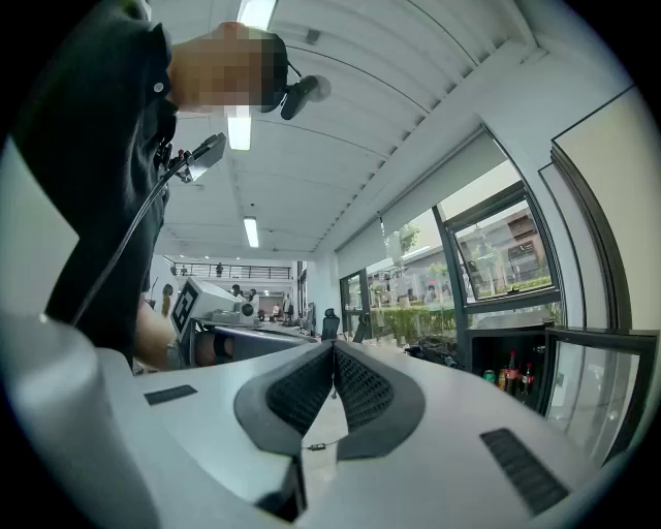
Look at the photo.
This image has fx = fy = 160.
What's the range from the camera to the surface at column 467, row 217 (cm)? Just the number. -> 118.1
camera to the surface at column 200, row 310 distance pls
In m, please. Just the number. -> 0.148
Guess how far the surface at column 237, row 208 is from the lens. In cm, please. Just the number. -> 212.0
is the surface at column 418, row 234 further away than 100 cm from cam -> yes
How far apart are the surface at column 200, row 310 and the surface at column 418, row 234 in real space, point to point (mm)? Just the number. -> 2068
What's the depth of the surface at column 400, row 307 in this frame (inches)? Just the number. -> 79.6
